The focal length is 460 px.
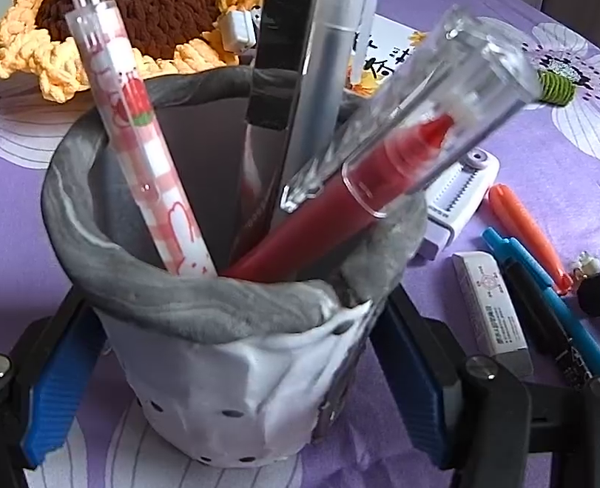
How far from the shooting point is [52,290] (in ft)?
0.555

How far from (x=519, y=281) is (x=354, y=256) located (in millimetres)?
138

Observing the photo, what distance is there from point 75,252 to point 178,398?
37 mm

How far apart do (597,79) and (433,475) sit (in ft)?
1.228

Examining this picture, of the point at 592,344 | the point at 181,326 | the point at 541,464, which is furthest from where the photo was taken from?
the point at 592,344

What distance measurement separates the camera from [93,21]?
0.223ft

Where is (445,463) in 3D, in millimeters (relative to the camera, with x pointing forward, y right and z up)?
(74, 27, -41)

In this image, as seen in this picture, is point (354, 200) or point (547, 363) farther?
point (547, 363)

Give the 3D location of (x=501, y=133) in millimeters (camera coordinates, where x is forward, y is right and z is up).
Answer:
(265, 131, 65)

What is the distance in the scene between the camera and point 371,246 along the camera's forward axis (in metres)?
0.069

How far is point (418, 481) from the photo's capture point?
13.2 centimetres

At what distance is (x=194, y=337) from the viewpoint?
59 millimetres

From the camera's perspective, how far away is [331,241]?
0.078 meters

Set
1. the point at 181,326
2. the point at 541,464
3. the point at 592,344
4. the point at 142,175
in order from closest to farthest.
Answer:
1. the point at 181,326
2. the point at 142,175
3. the point at 541,464
4. the point at 592,344

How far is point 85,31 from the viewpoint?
0.224ft

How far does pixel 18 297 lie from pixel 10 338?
2.0 centimetres

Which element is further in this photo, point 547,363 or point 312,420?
point 547,363

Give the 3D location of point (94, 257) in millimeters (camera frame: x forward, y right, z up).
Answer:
(61, -30, -3)

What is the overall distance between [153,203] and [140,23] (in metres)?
0.200

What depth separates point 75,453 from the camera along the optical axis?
0.415 feet

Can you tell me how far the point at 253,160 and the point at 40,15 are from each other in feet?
0.824

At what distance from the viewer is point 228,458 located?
4.66 inches

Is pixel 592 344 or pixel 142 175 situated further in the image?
pixel 592 344
